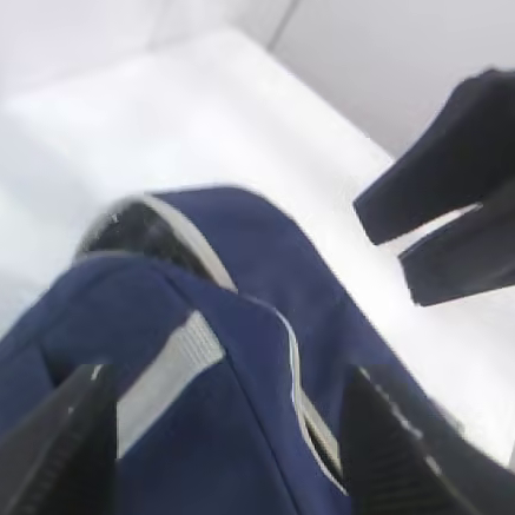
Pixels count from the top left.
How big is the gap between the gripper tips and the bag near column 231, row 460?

0.093 m

